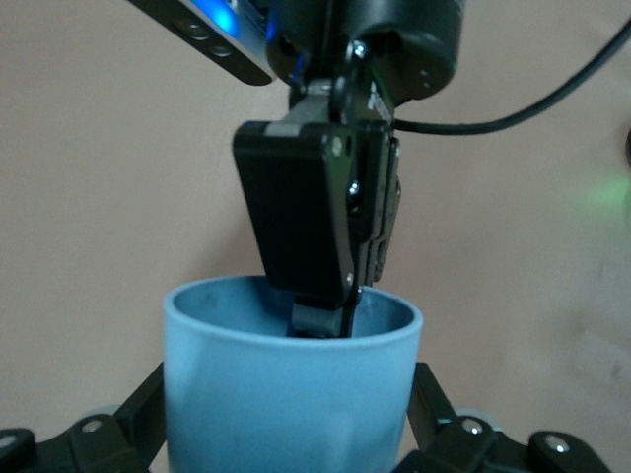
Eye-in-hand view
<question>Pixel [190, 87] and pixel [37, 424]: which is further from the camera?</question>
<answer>Pixel [190, 87]</answer>
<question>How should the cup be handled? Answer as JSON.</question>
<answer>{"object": "cup", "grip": "hold the outer sides gently and evenly", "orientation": "keep upright", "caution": "let the other gripper clear the rim before moving it"}</answer>
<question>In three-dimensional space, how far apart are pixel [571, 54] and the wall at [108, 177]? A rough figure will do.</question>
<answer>29in</answer>
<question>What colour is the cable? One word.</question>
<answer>Black</answer>
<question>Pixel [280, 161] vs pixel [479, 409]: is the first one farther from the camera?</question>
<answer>No</answer>
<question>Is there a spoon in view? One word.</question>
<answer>No</answer>
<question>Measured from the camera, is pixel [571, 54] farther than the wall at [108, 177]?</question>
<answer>Yes</answer>
